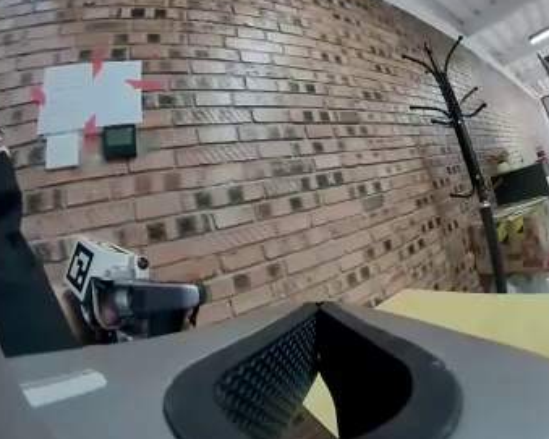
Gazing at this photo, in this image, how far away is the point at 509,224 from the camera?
92.9 cm

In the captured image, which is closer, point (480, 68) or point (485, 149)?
point (485, 149)

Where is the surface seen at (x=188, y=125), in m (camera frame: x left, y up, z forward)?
(0.258, 0.267, 0.679)

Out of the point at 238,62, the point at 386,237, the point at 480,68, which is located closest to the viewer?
the point at 238,62

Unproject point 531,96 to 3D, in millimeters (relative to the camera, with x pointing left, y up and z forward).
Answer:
(-5725, 2624, 3179)

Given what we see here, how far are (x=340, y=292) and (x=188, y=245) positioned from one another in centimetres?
50.6

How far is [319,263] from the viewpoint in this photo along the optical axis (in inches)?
31.13

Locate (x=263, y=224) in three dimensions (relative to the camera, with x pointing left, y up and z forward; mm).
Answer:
(34, -15, 734)

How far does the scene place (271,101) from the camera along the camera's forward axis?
786mm

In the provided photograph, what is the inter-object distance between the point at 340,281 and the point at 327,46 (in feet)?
3.29

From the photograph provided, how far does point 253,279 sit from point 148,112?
559 millimetres

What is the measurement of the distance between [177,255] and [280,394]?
60.7 cm

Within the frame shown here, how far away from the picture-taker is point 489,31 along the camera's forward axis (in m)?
1.93

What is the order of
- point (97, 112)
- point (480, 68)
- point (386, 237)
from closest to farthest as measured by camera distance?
point (97, 112) → point (386, 237) → point (480, 68)

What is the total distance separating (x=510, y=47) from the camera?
2243 millimetres

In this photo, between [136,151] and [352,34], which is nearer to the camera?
[136,151]

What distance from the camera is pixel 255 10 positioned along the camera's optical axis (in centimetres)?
79.5

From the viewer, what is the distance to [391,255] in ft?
3.00

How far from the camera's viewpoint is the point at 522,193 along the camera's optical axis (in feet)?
3.93

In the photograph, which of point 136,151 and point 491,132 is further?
point 491,132

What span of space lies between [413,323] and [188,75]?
2.761ft

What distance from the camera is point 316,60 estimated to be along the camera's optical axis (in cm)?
88.3

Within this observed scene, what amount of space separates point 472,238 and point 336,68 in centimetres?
122.4
